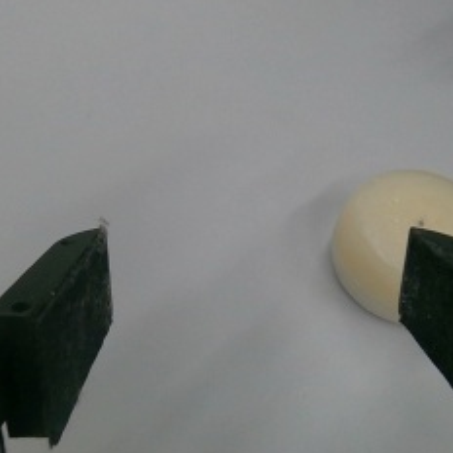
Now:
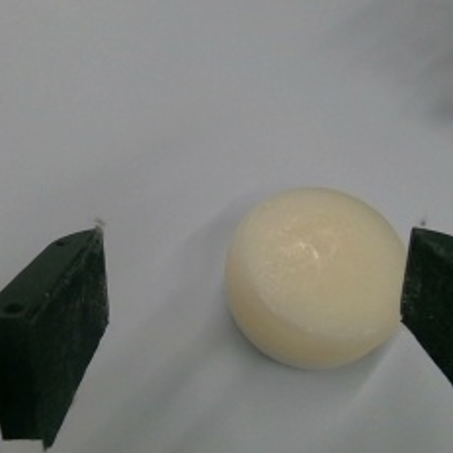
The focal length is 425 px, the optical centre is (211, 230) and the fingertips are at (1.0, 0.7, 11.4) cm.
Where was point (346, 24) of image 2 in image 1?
[421, 39]
